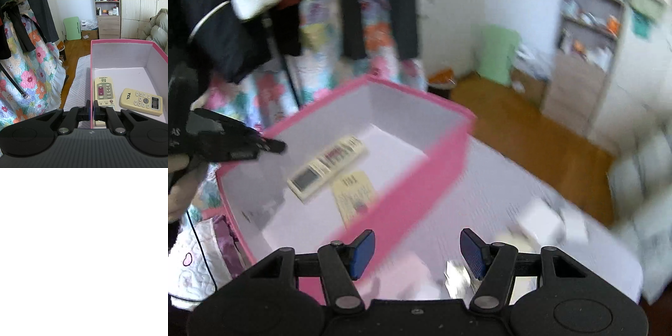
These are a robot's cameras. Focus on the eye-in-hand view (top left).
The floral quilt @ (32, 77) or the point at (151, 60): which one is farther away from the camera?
The floral quilt @ (32, 77), it's more distant.
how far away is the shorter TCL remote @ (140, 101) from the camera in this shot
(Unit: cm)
It's about 21.3 cm away.
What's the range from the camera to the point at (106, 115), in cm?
It's about 8.6 cm away.
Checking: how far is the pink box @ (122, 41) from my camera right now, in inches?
The camera is 9.7 in from the pink box @ (122, 41).
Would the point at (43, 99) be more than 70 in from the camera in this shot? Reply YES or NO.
NO
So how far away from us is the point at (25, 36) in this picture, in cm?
Close to 60.9 cm.
